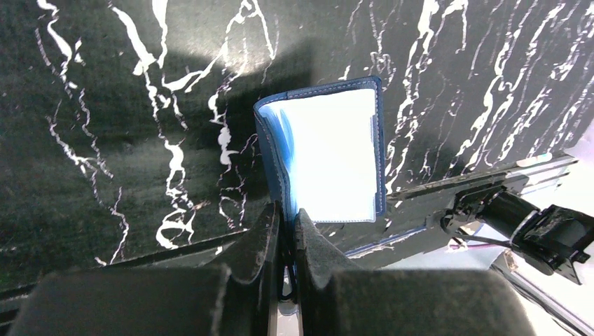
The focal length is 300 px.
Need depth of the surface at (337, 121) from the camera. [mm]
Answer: 172 millimetres
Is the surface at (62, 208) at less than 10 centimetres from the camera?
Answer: no
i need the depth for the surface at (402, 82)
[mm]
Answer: 261 millimetres
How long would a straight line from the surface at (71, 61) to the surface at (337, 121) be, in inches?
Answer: 5.4 inches
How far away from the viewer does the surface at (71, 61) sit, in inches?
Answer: 5.7 inches
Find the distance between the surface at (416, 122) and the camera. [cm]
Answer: 29.9 centimetres
